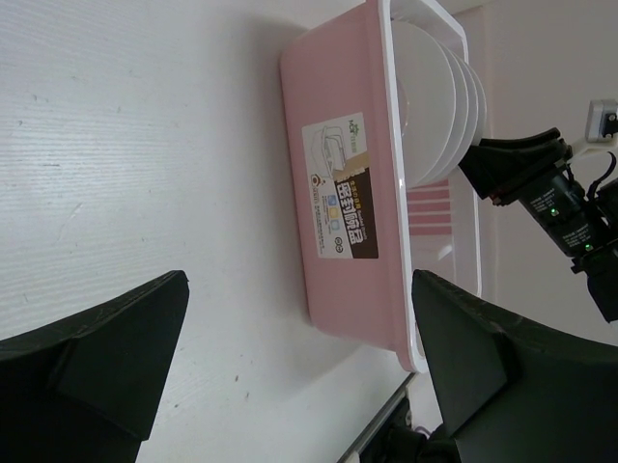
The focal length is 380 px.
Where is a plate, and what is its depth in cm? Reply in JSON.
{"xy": [426, 87], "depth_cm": 36.1}
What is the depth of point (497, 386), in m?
0.082
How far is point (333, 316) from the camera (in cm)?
44.6
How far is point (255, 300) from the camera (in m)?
0.405
